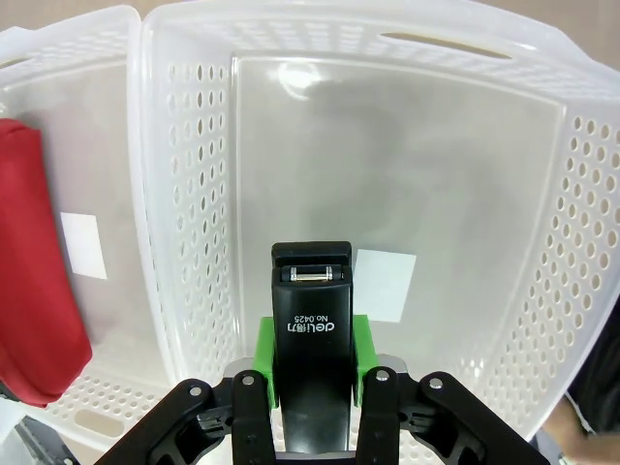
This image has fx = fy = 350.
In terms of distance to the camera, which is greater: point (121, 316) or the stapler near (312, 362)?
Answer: point (121, 316)
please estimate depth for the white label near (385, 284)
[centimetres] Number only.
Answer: 21.0
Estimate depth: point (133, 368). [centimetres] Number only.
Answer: 26.6
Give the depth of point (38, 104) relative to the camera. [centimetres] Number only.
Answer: 17.5
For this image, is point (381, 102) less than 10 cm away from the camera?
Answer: no
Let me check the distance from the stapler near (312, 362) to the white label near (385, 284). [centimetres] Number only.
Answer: 10.7
